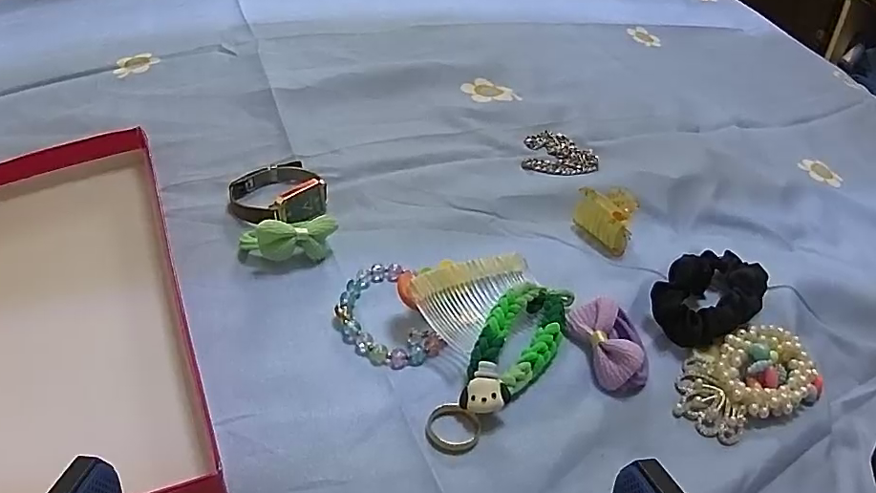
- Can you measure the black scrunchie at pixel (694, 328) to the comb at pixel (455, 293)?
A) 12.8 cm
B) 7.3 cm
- A)
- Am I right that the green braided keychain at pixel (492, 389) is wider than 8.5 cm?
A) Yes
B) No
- B)
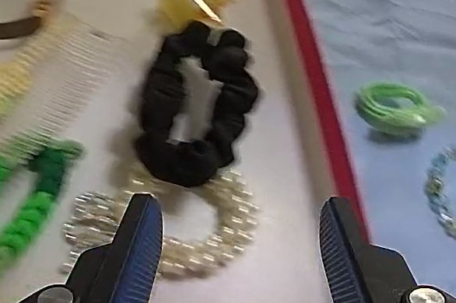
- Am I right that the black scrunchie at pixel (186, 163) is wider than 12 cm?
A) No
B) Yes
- A)
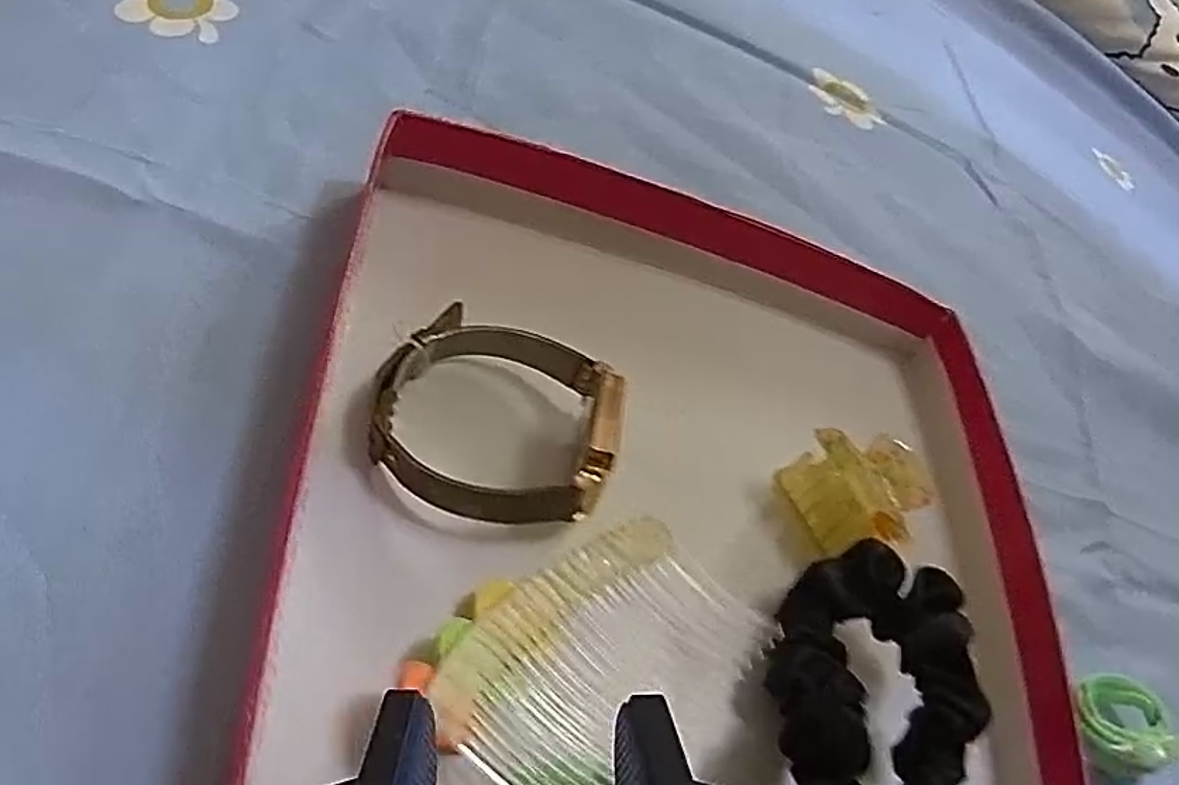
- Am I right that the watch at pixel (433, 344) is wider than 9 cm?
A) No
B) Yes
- A)
